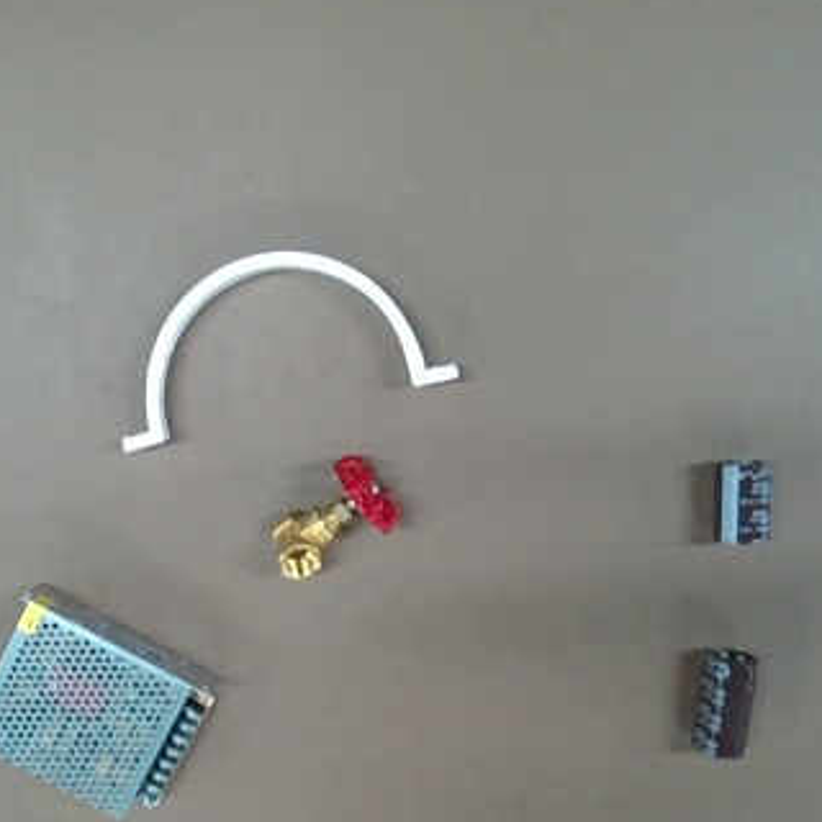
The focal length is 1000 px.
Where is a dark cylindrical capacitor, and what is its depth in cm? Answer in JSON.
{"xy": [725, 697], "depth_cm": 58.7}
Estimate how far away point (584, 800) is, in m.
0.632
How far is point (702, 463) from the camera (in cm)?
59.1
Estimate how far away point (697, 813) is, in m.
0.630
